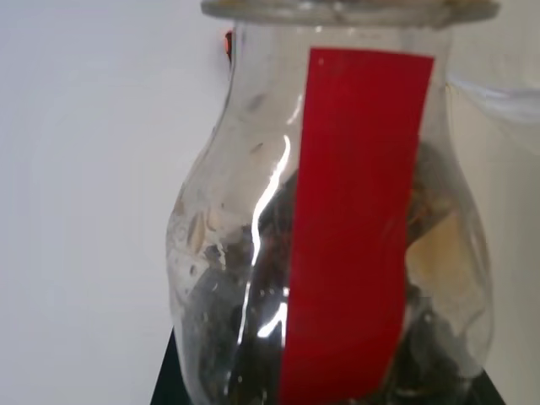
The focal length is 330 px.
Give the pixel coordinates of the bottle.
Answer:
(254,252)

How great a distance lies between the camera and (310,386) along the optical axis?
0.057 meters

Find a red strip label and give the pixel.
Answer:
(354, 237)

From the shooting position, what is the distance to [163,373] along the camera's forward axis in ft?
0.209

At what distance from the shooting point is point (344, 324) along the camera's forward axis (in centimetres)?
9.1

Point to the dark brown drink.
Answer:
[254,346]

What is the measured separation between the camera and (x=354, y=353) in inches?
2.72

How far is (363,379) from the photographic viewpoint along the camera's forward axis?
2.30 inches

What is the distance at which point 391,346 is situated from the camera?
0.074 meters

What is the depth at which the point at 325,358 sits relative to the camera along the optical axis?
6.6 centimetres
